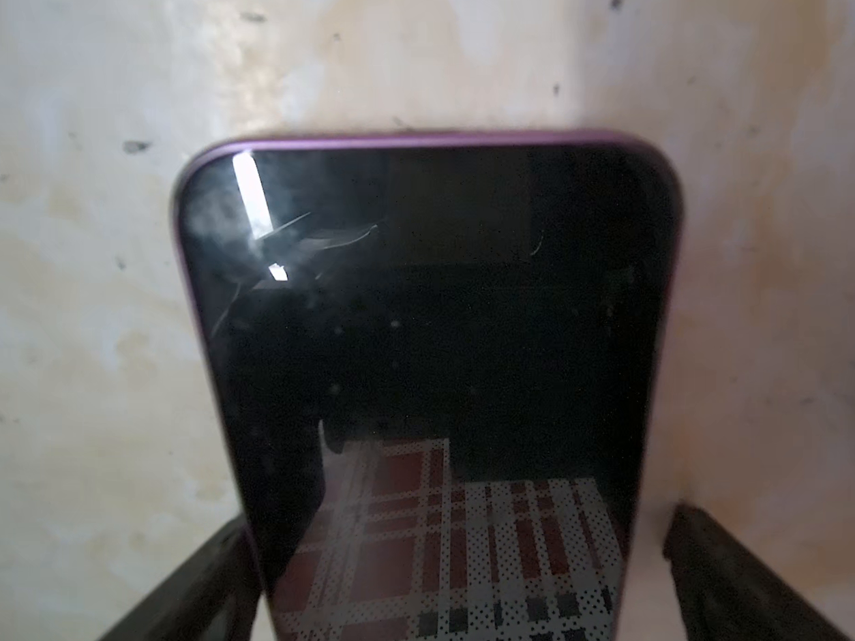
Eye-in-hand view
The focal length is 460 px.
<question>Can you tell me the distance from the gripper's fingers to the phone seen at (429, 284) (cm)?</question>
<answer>5.7 cm in a straight line.</answer>
